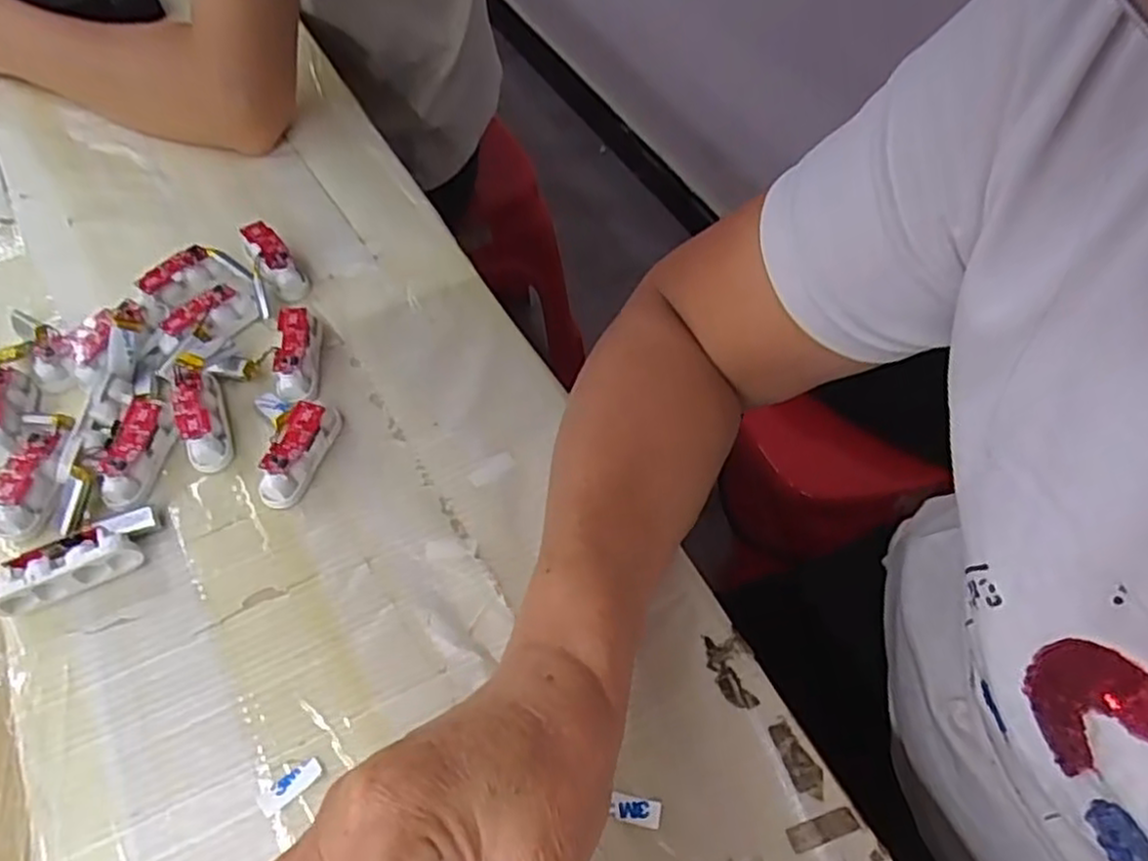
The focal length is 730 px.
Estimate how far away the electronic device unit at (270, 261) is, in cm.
44.0
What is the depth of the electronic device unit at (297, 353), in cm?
40.5
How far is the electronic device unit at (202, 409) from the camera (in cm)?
38.4
